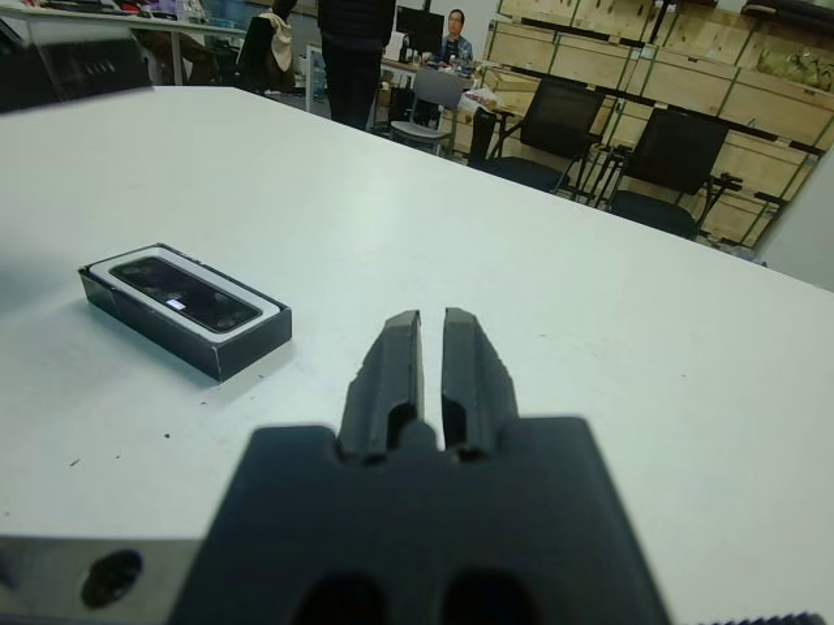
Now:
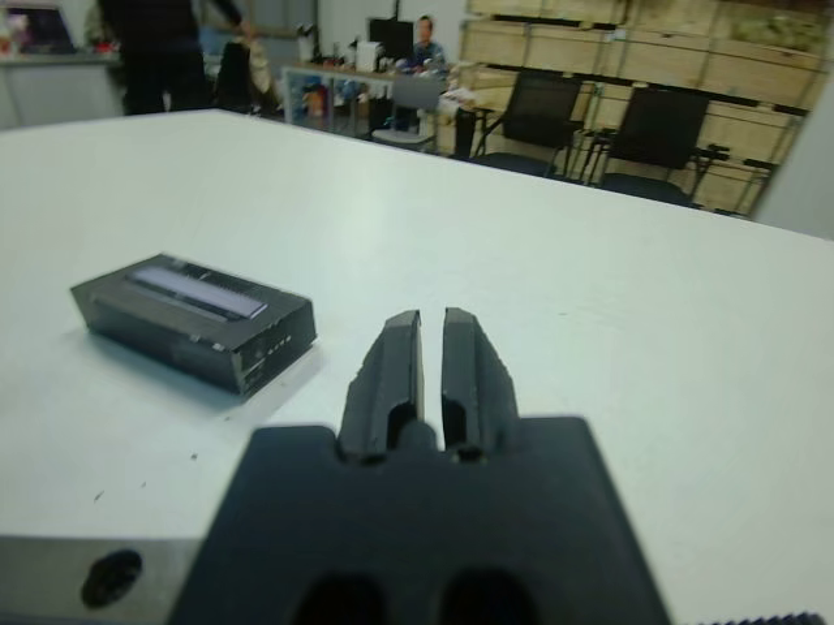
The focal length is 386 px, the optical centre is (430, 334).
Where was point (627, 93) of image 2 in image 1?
[647, 112]
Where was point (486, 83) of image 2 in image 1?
[509, 86]
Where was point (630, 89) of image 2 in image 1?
[650, 108]
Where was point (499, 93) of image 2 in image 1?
[521, 97]
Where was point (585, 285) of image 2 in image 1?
[565, 308]
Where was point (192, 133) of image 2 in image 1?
[207, 110]
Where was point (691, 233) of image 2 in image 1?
[680, 266]
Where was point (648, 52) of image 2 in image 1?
[672, 74]
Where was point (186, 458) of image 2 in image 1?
[161, 437]
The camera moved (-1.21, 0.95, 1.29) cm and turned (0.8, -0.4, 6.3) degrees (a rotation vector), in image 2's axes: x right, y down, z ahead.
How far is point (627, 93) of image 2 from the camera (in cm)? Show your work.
In image 1: (647, 112)
Lens distortion: small
Corrected for the turn = (647, 112) rotated by (-0.8, 0.4, -6.3) degrees = (623, 96)
Disparity in x = 623 − 627 = -4 px, too small to triangulate
Estimated depth ≈ 220.5 cm
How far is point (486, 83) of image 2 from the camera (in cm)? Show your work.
In image 1: (509, 86)
Lens distortion: small
Corrected for the turn = (509, 86) rotated by (-0.8, 0.4, -6.3) degrees = (484, 86)
Disparity in y = 86 − 83 = 3 px, too small to triangulate
Estimated depth ≈ 273.1 cm
